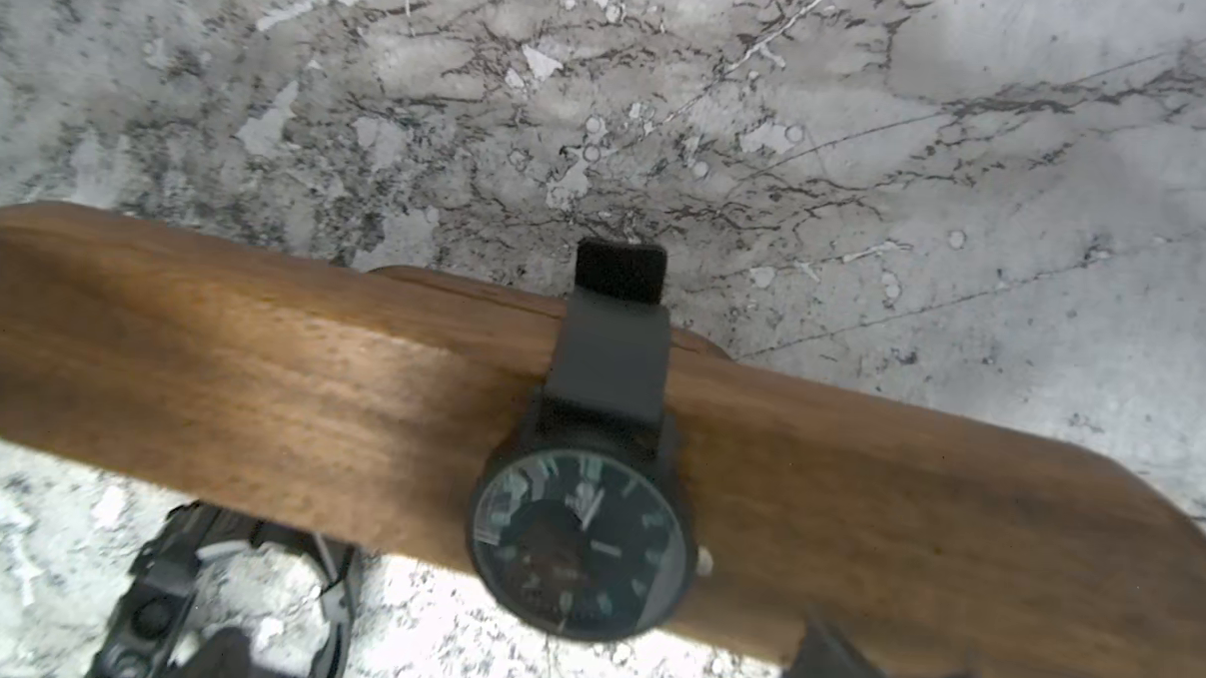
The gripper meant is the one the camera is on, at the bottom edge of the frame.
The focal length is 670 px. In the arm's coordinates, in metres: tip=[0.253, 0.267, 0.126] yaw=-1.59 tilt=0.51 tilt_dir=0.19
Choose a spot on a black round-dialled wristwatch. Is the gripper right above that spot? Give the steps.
Black round-dialled wristwatch: pixel (581, 517)
Going straight down, the gripper lands at: (547, 596)
Offset right in the image ~ 0.007 m
Offset up in the image ~ 0.014 m
Image right, in the arm's axes = (cos(yaw), sin(yaw)) = (cos(-1.59), sin(-1.59)) = (-0.019, -1.000)
Image up, in the arm's axes = (-sin(yaw), cos(yaw)) = (1.000, -0.019)
Move = offset right * image right + offset up * image up = 0.007 * (-0.019, -1.000) + 0.014 * (1.000, -0.019) = (0.014, -0.007) m
Target = tip + move = (0.253, 0.267) + (0.014, -0.007) = (0.267, 0.260) m
Length of the move = sqrt(0.014**2 + (-0.007)**2) = 0.016 m
Lined up (within 0.02 m)? 0.016 < 0.02, so yes
